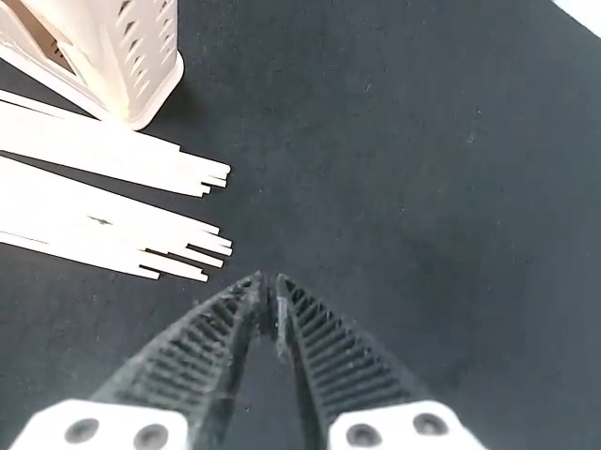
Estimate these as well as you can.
camera to point column 16, row 345 distance pls
Measure in cm. A rough figure will do. Digits only.
Answer: 27
What is the direct line distance between point column 312, row 258 and point column 565, row 423, in cm? A rough figure will do. Digits only.
Answer: 26
Please determine whether point column 479, row 381 is closer to the camera than point column 70, row 324. (Y/N)
Answer: N
depth from camera for point column 549, row 66
Measure in cm. A rough figure will do. Digits only.
Answer: 38
From where the camera stands, is point column 118, row 353 or point column 565, row 423 closer?
Answer: point column 118, row 353
What's the camera depth reading for point column 312, row 258, in cm? A rough figure will do. Digits only.
Answer: 31
Give an estimate of the distance between point column 70, row 324 and point column 479, row 381. Measure in cm. A rough figure will do. Digits only.
Answer: 30
